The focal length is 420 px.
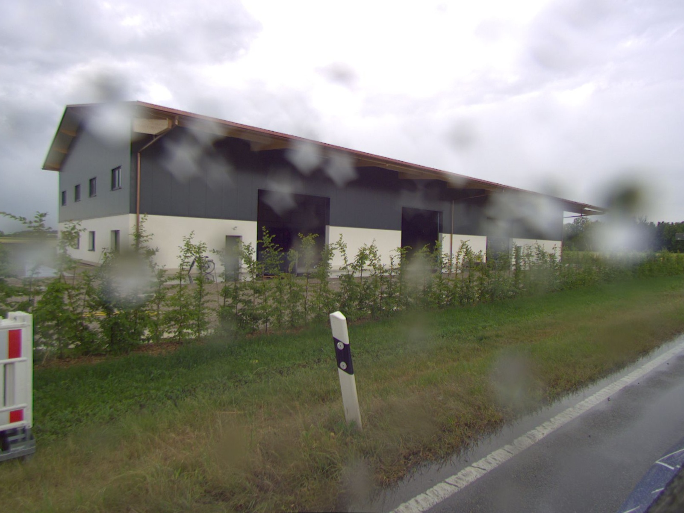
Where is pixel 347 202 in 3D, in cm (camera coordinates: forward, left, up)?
(3144, -42, 384)

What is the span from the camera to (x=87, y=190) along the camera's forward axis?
2818 centimetres

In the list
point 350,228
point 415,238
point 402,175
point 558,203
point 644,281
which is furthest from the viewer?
point 415,238

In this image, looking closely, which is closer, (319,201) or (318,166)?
(318,166)

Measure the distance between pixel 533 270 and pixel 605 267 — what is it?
782 cm

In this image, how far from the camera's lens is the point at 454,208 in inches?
1594

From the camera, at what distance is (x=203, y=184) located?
23.8 meters

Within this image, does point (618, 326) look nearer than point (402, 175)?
Yes

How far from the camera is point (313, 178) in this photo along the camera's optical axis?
95.6 feet

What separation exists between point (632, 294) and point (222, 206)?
67.9ft

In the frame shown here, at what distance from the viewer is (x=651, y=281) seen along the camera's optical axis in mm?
22996

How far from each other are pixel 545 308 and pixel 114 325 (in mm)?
11941

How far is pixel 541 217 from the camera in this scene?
2106 inches

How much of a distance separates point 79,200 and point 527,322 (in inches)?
1227

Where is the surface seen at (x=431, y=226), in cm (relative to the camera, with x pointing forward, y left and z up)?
(7479, -1561, 507)

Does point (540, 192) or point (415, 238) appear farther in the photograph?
point (415, 238)

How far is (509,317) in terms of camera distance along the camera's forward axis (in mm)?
11383

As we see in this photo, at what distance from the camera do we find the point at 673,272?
30.1m

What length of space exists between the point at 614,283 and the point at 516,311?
10931mm

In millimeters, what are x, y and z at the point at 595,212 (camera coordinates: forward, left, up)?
(55905, -32691, 5474)

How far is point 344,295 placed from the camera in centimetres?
946

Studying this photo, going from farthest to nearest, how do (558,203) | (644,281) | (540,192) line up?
(558,203)
(540,192)
(644,281)

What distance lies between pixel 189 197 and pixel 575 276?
19.4m
